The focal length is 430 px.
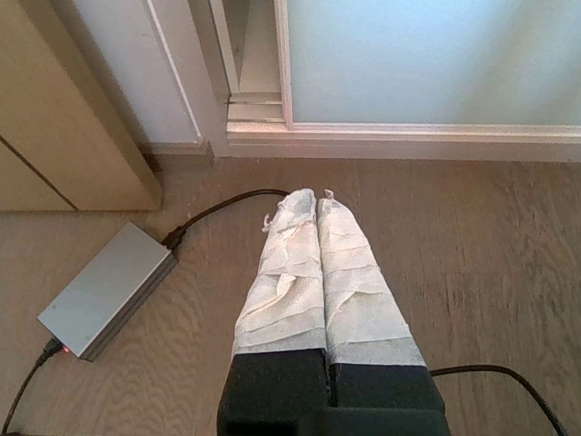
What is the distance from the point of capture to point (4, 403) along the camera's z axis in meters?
0.67

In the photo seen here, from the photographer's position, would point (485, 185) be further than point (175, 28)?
Yes

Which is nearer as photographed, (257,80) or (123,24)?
(123,24)

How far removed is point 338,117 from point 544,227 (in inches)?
16.26

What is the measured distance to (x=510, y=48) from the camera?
63.0 cm

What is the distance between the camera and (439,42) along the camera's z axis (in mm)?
625

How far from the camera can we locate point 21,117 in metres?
0.53

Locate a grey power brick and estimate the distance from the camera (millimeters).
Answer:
(107, 289), 690 millimeters

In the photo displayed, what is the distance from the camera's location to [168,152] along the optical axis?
798mm

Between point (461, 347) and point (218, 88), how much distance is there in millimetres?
579

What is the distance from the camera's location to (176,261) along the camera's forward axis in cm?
76.1

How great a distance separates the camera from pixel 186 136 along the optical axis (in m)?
0.77

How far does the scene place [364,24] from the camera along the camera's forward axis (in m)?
0.60

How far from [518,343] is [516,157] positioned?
34.7 centimetres

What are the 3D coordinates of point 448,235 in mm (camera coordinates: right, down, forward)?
(279, 32, 783)

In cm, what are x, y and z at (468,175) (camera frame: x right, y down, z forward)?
(33.4, -8.0, 83.4)

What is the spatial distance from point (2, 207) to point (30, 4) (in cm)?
49.6

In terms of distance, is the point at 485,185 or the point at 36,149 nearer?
the point at 36,149
